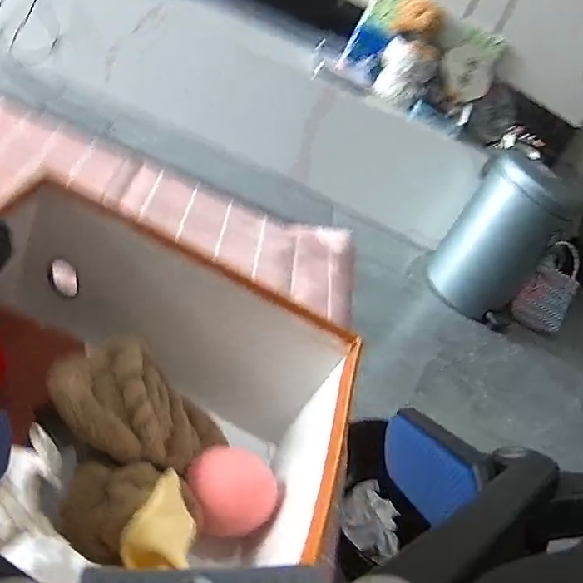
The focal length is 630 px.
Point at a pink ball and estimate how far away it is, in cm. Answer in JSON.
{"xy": [235, 488], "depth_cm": 32.4}
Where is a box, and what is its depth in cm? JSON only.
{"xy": [259, 360], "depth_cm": 38.5}
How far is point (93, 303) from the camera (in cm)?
40.2
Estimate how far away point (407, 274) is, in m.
1.56
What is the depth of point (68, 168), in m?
0.59
